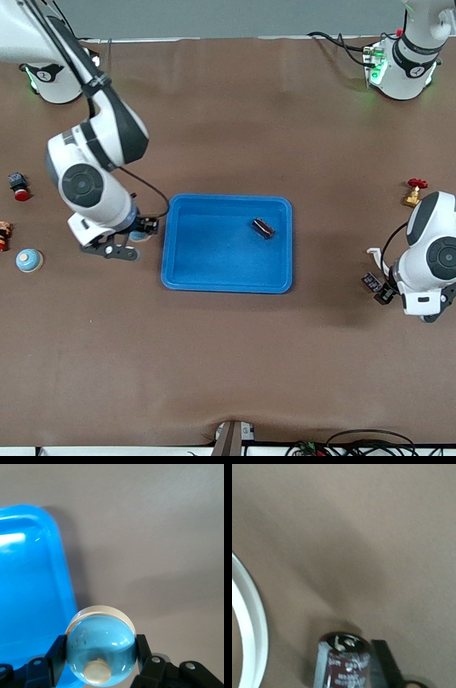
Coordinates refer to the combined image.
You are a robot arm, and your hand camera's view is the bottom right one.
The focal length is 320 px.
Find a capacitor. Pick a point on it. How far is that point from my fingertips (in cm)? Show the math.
Where the fingertips would meet: at (294, 662), depth ≈ 16.4 cm
Capacitor: at (341, 680), depth ≈ 17.2 cm
Ahead = object depth − fingertip depth = 17.2 − 16.4 = 0.8 cm
Right of the fingertips ≈ 2.5 cm
Down from the fingertips ≈ 1.3 cm
Total distance = √(ahead² + right² + down²) = √(0.8² + 2.5² + 1.3²) = 2.9 cm
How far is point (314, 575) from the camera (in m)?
0.19
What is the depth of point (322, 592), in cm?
19.5
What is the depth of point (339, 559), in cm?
19.0
